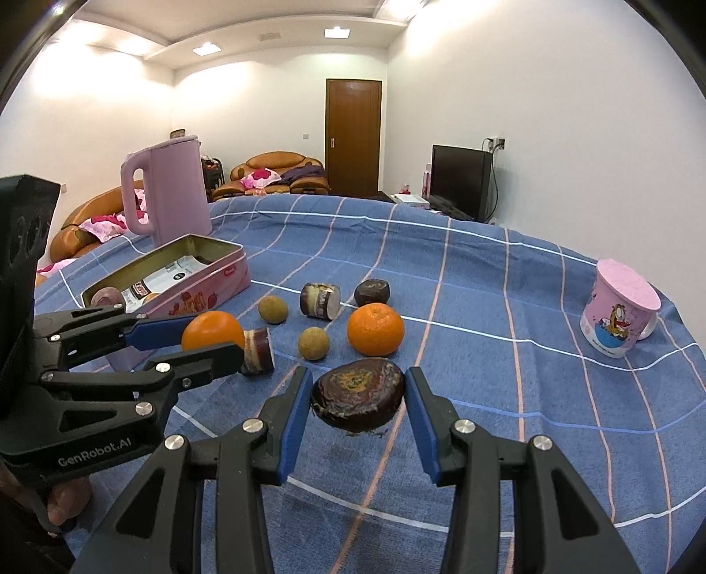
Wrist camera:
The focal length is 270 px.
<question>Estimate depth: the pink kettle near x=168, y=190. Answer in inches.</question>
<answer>15.0 in, roughly.</answer>
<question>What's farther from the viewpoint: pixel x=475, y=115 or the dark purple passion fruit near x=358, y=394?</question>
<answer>Pixel x=475, y=115 sits farther back.</answer>
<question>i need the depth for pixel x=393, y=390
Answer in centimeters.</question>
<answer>Maybe 10.7 cm.</answer>
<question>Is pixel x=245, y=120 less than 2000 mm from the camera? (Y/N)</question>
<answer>N</answer>
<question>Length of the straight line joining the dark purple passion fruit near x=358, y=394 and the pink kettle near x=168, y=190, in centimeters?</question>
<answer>roughly 50.9 cm</answer>
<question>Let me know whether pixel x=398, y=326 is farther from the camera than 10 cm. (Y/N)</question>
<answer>Y</answer>
